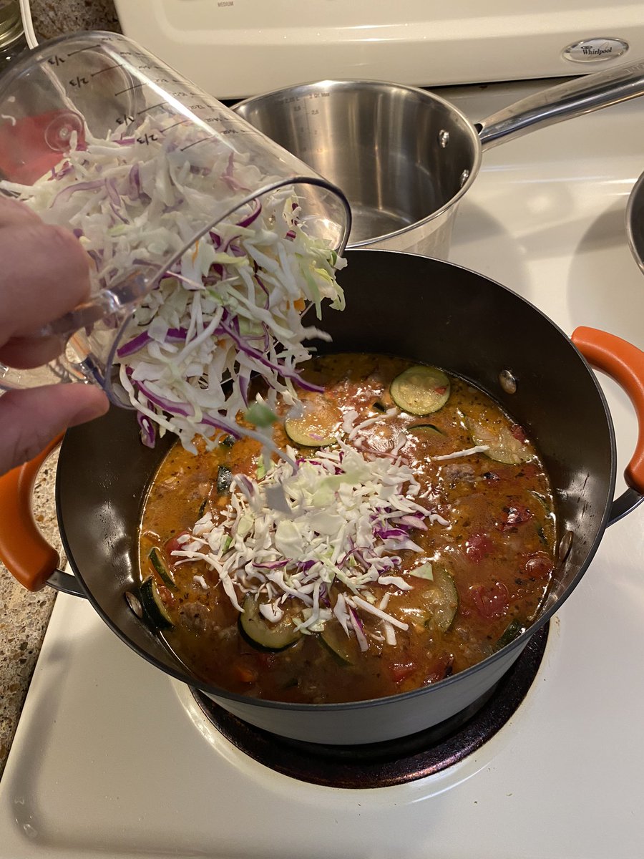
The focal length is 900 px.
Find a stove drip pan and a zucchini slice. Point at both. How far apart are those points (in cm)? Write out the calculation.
Stove drip pan: at (395, 751), depth ~ 49.1 cm
Zucchini slice: at (441, 600), depth ~ 52.9 cm
Gap in the image plane ~ 8.0 cm
Depth gap = 52.9 - 49.1 = 3.8 cm
Total distance = sqrt(gap in the image plane**2 + depth gap**2) = sqrt(8.0**2 + 3.8**2) = 8.9 cm
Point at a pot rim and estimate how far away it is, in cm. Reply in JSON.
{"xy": [420, 691], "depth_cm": 38.8}
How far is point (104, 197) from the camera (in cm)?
37.8
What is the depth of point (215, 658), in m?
0.53
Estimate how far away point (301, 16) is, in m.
0.64
